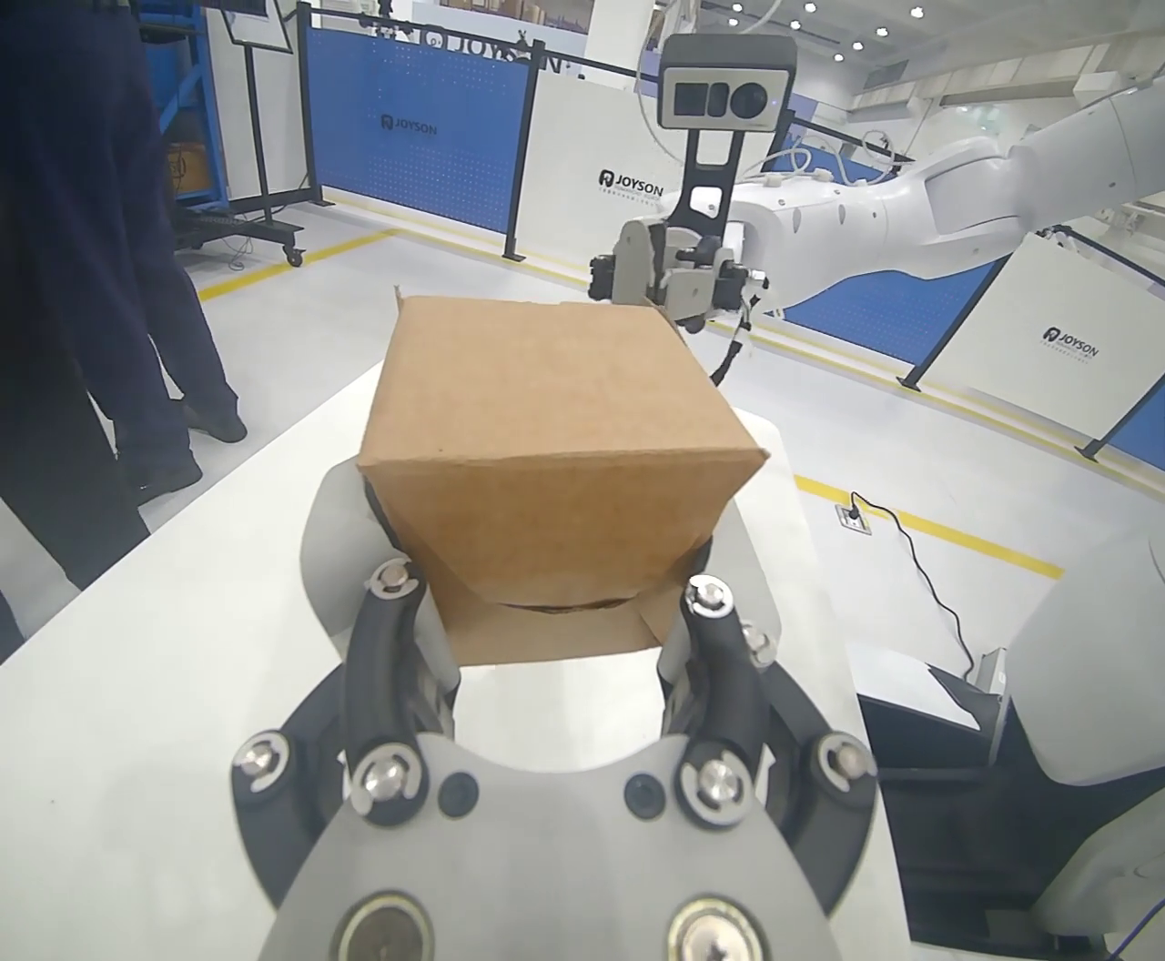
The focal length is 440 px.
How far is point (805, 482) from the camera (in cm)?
177.7
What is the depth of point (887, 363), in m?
2.912
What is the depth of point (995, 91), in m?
3.071
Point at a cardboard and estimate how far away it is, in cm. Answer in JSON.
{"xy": [552, 461], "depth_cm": 7.6}
